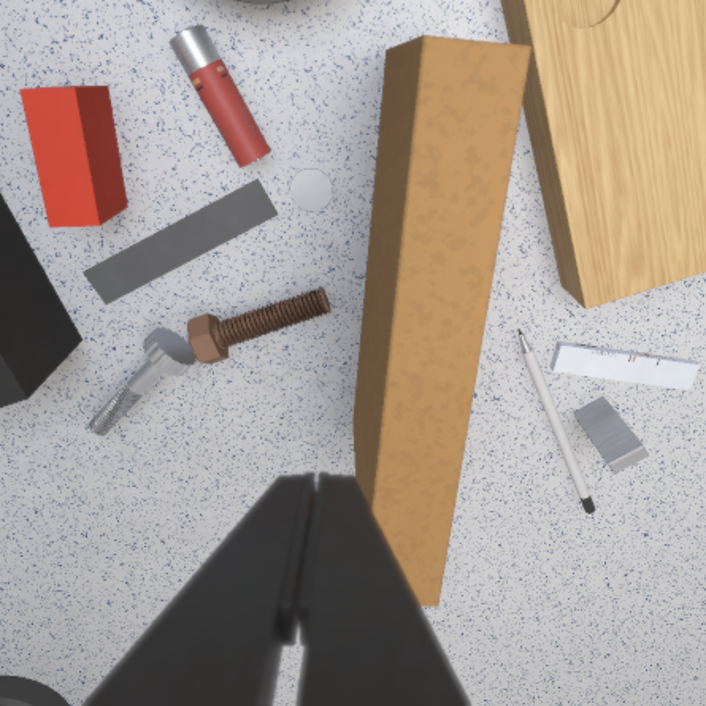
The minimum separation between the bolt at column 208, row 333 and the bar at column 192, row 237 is 2.8 centimeters.
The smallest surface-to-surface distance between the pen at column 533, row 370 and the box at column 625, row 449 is 0.9 centimeters.
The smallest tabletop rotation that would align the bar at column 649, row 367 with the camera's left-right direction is 9°.
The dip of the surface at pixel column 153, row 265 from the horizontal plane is 0°.
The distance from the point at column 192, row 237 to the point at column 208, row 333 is 5.3 centimeters.
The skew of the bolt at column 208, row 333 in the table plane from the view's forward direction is 74°.
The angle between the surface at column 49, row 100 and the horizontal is 0°.
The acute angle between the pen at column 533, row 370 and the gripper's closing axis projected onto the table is 66°.
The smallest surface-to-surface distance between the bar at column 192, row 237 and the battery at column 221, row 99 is 0.9 centimeters.
